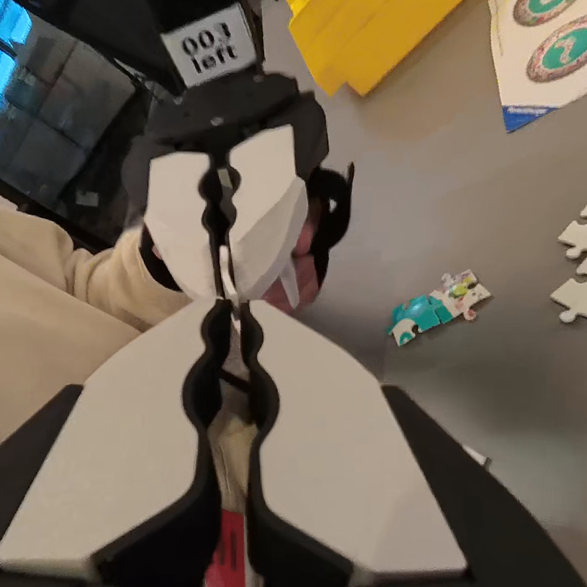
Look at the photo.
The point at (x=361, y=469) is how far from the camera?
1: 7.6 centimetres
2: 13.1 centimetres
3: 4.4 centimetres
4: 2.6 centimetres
1
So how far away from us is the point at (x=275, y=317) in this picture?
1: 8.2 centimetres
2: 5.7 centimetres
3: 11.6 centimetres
3
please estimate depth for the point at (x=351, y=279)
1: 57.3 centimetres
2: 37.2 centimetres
2
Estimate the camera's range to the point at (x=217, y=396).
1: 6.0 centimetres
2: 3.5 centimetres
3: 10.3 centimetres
3
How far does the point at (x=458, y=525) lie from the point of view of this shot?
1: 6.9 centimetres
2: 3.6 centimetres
1
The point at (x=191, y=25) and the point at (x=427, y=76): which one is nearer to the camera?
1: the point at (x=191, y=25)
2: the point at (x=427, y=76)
1
